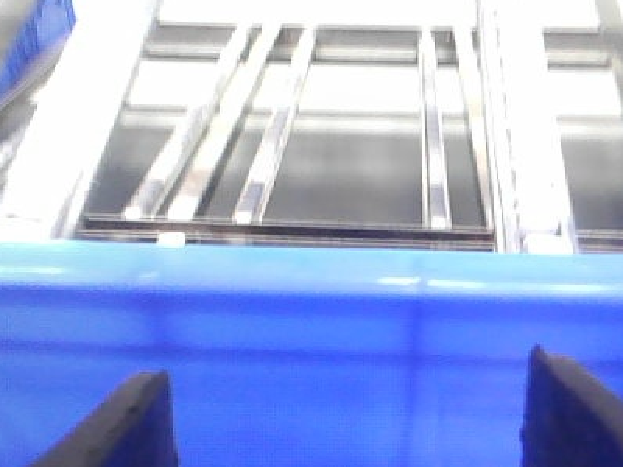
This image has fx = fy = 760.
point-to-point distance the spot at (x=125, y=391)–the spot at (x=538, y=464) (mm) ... 59
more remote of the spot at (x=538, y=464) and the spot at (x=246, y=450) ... spot at (x=246, y=450)
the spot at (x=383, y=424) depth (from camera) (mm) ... 248
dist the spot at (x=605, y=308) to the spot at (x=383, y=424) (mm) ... 86
